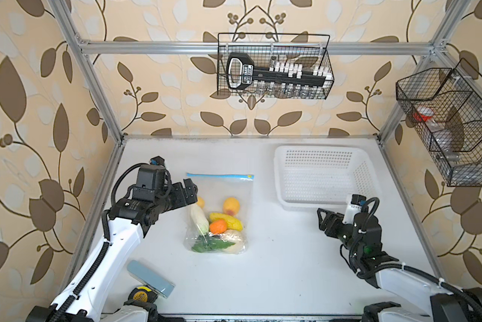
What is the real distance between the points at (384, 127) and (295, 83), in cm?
58.4
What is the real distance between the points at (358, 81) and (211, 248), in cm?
81.3
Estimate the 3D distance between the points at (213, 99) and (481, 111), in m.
0.835
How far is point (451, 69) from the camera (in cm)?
82.9
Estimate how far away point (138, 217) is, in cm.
54.3
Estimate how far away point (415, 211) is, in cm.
105.8
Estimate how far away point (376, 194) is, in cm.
92.1
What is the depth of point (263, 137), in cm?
126.6
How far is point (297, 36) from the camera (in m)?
0.922
